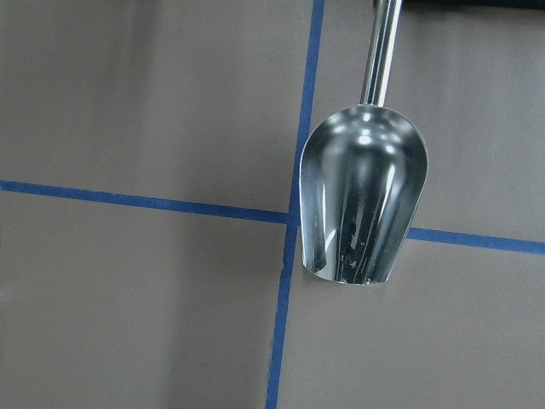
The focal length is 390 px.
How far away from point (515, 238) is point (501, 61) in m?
0.150

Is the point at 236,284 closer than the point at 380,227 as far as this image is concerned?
No

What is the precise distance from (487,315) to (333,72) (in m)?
0.247

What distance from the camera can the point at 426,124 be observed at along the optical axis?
34.0 centimetres

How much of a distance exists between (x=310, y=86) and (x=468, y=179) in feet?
0.521

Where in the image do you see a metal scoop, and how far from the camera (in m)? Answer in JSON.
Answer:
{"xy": [362, 204], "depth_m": 0.316}

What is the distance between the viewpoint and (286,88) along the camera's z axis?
35.6cm

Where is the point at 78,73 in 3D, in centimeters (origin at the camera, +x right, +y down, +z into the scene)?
(-18.8, -12.5, 38.0)

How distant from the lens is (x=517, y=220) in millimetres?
329

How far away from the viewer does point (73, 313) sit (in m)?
0.371

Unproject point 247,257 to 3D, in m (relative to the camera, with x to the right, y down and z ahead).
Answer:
(-0.024, 0.049, 0.354)

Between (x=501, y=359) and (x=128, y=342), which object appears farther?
(x=128, y=342)

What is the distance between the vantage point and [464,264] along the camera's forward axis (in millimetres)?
333

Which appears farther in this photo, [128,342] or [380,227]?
[128,342]

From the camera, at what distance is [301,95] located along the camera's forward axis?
354mm

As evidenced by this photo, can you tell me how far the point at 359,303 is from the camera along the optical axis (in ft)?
1.119

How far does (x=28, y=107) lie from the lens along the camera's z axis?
0.384 meters

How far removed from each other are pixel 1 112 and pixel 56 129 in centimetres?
6.3
